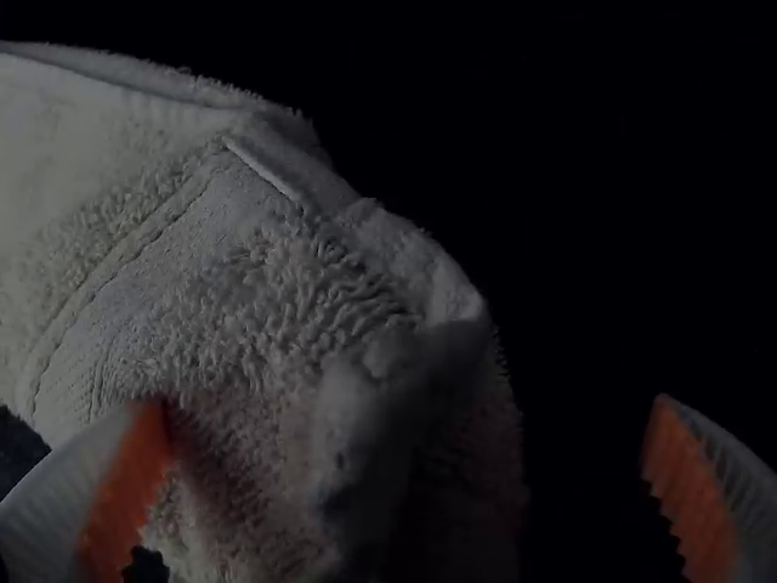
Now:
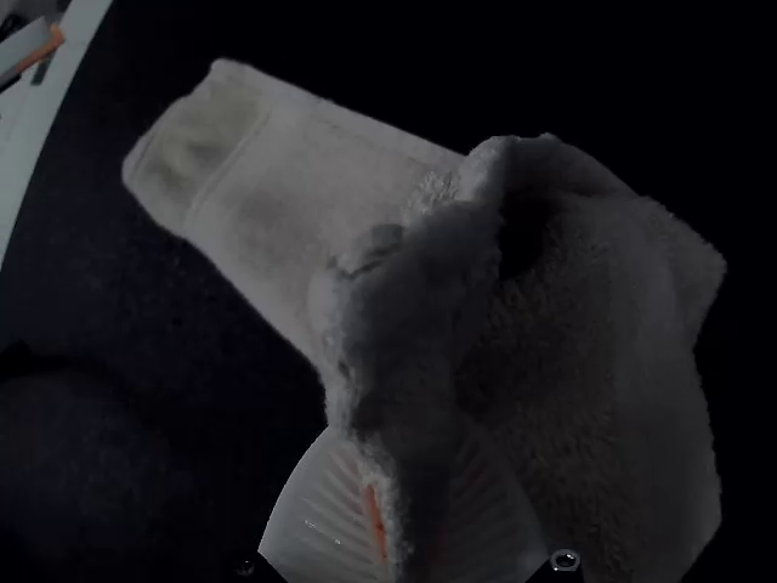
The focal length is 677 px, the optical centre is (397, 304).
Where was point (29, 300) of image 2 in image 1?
out of view
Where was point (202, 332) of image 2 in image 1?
out of view
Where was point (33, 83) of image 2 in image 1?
out of view
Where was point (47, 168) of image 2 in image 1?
out of view
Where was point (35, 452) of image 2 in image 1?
out of view
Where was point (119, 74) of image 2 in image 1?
out of view
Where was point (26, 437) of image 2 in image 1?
out of view
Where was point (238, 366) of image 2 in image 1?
out of view
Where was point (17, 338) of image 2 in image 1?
out of view
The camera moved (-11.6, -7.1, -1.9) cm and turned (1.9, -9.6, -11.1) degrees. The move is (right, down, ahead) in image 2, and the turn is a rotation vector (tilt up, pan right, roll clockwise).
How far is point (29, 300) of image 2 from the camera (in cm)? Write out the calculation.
In image 1: out of view, so can't triangulate
Depth by eye ≈ 46.4 cm
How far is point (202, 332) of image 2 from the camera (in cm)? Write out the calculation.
In image 1: out of view, so can't triangulate
Depth by eye ≈ 33.0 cm
